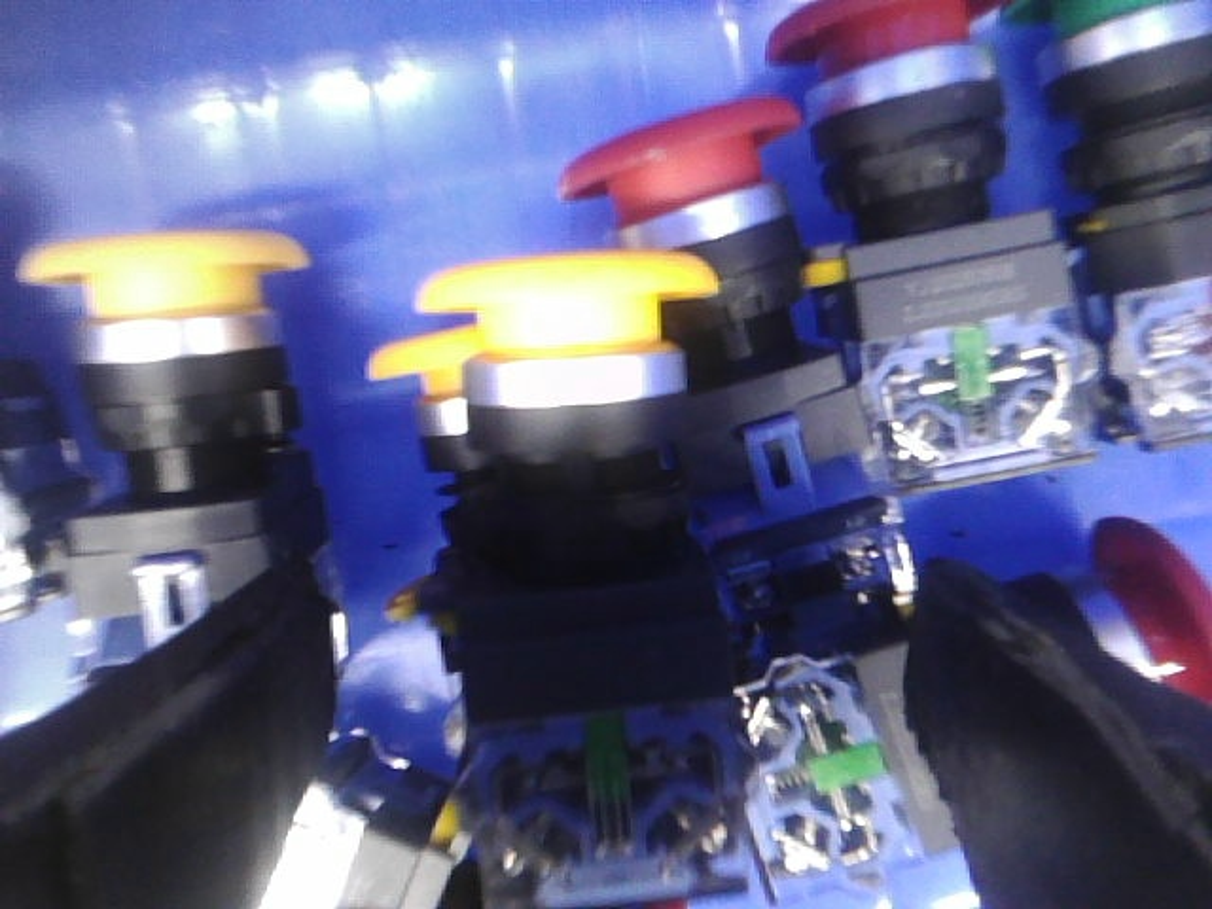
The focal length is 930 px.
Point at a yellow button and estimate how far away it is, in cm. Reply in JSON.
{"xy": [175, 273], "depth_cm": 13.2}
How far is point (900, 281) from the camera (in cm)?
14.2
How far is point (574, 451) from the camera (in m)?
0.11
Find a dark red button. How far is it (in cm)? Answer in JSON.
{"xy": [1159, 588], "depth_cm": 14.1}
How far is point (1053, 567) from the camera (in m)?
0.17
